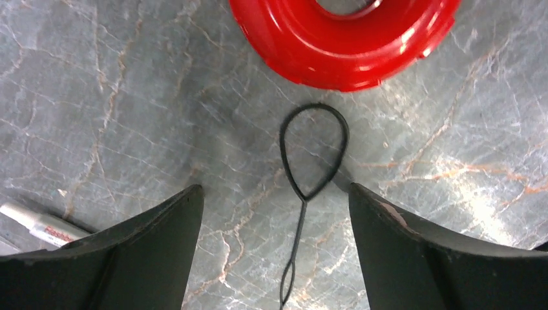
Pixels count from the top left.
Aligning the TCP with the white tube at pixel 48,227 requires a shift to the left.
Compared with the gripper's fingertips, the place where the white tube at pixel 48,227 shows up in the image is lower.
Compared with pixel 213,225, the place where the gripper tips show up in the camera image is higher.
